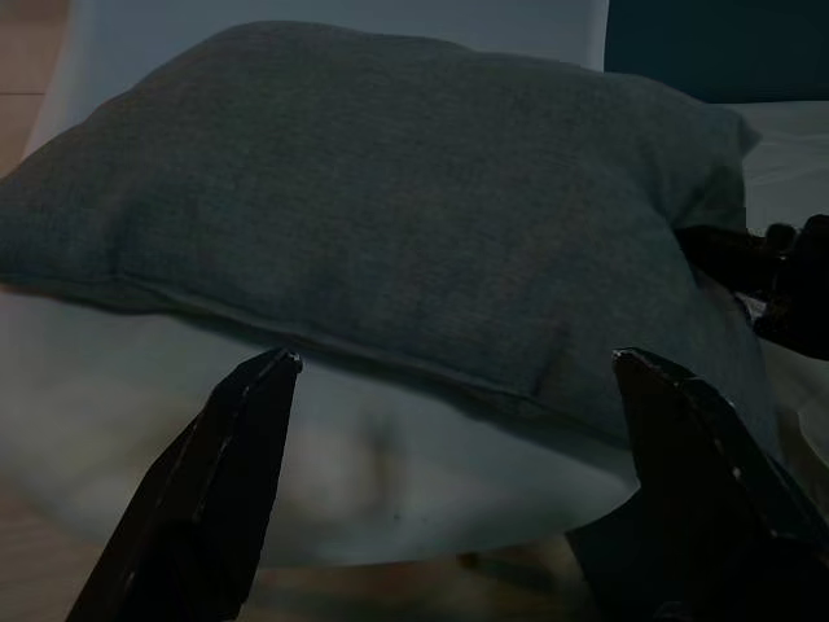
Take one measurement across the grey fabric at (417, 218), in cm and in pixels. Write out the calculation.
Real size ≈ 28.4 cm
Opposite edges: (43, 149), (691, 270)
Size in the image = sqrt((691 - 43)^2 + (270 - 149)^2) = 659 px
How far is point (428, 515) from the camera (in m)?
0.24
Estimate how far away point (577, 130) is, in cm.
23.9
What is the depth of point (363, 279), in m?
0.20
